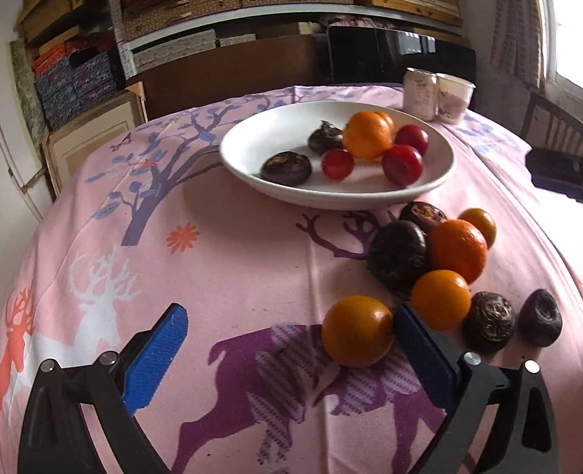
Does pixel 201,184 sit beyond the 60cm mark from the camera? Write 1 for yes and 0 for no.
0
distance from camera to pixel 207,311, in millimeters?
152mm
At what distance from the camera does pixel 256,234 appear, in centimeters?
19.7cm
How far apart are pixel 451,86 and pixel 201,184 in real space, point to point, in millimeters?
423mm
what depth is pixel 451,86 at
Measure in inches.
12.0in
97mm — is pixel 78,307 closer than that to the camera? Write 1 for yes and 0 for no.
0
